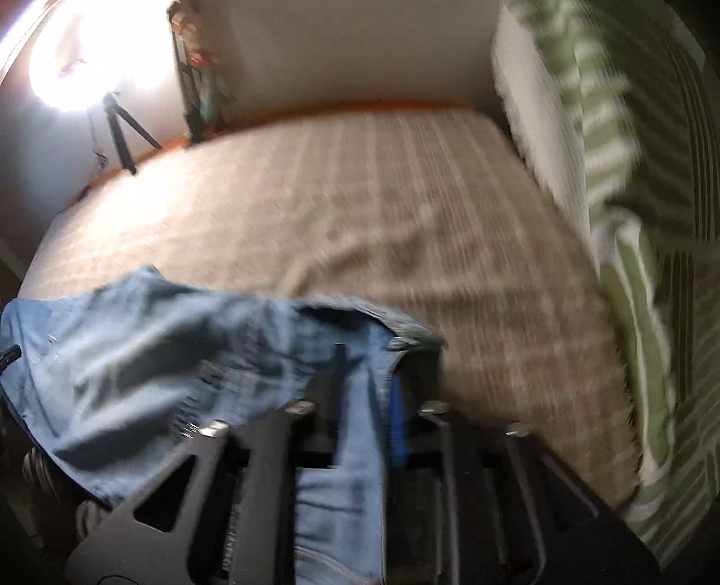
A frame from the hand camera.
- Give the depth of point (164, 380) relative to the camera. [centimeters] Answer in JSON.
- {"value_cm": 17.3}
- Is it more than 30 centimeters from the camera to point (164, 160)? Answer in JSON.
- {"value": true}
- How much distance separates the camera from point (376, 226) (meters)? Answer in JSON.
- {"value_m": 0.262}
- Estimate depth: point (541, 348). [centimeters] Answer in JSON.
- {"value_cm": 19.0}
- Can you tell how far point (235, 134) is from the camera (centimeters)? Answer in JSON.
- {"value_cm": 39.2}
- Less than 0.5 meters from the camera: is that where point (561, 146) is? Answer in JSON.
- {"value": true}
